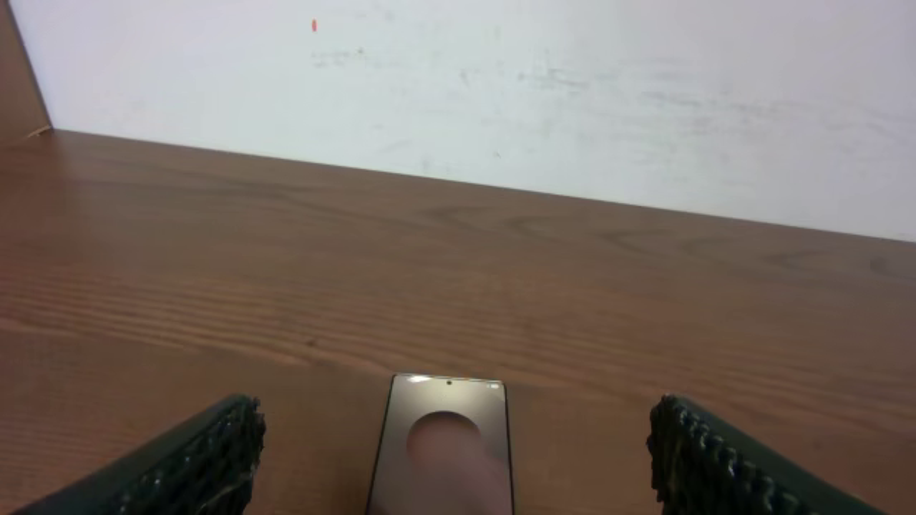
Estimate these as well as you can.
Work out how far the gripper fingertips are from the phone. about 191mm
